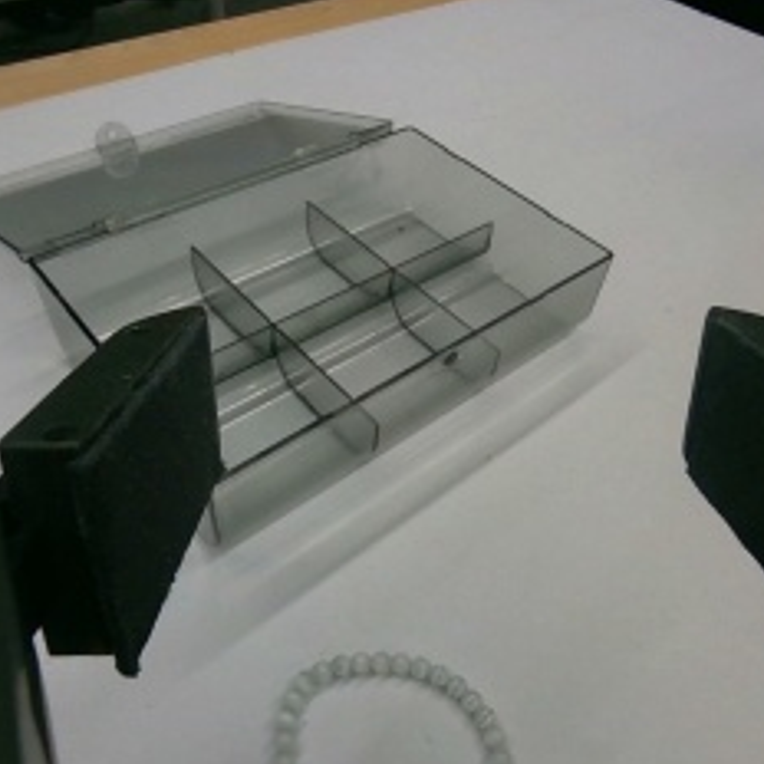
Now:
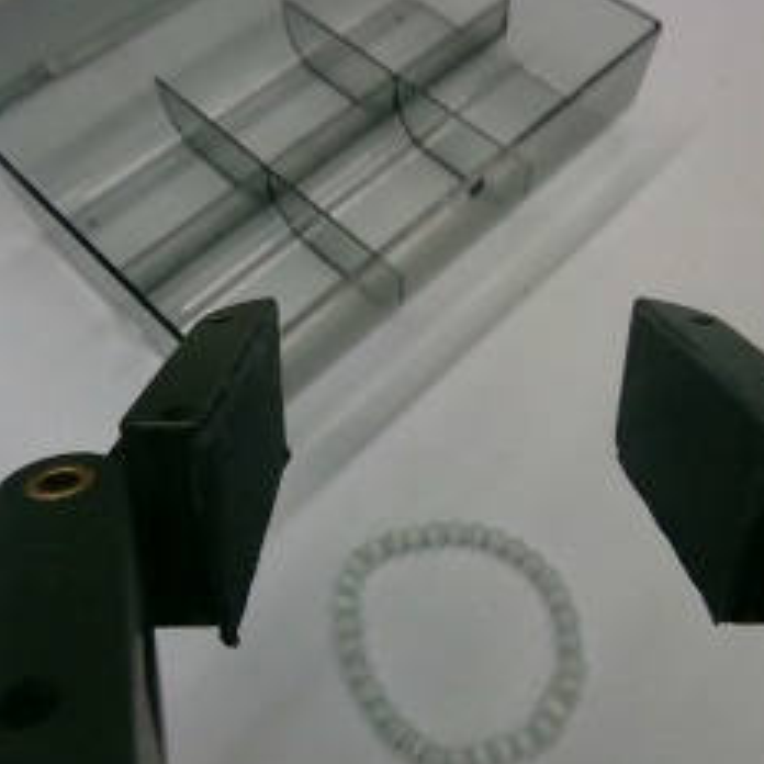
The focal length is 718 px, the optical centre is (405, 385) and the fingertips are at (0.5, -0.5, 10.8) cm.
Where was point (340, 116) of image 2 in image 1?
[341, 294]
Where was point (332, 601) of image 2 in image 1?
[274, 717]
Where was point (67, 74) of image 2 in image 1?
[121, 231]
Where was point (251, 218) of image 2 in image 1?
[252, 368]
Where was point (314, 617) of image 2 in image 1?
[254, 733]
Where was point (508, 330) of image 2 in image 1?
[468, 489]
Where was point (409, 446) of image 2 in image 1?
[367, 580]
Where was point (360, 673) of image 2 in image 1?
out of view
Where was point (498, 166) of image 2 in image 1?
[469, 345]
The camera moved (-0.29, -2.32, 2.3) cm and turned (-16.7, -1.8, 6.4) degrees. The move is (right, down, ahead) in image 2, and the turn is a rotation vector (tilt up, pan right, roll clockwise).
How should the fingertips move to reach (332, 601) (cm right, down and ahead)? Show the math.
Same point in image 1: (274, 717)
Lens distortion: small
With the camera's turn undone = (274, 717) rotated by (16.7, 1.8, -6.4) degrees = (331, 497)
Parallax in y = 497 - 601 = -104 px
Pixels from centre = 497 - 385 = 112 px
Depth = (focal length × move down - pixels from centre × move ahead) / parallax = (718 × (-2.32) - 112 × 2.3) / (-104) = (-1665.76 - 257.6) / (-104) = -1923.36 / (-104) = 18.5 cm
Right of the camera = (x - centre x) × depth / focal length = (332 - 405) × 18.5 / 718 = -1.9 cm
Down from the camera = (y - centre y) × depth / focal length = (601 - 385) × 18.5 / 718 = 5.6 cm
Offset = (right, down, depth) - fingertips = (-1.9, 5.6, 18.5) - (0.5, -0.5, 10.8) = (-2.4, 6.1, 7.7) cm
Is that point where the fingertips would close? no
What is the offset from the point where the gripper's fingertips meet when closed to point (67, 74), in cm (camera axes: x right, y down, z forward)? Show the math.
Same point in image 1: (121, 231)
Lens distortion: too large to triangulate
Depth by eye ≈ 22.3 cm
Right of the camera ≈ -10.6 cm
Down from the camera ≈ -9.8 cm
Offset = (right, down, depth) - fingertips = (-10.6, -9.8, 22.3) - (0.5, -0.5, 10.8) = (-11.1, -9.3, 11.5) cm
Is that point where the fingertips would close? no
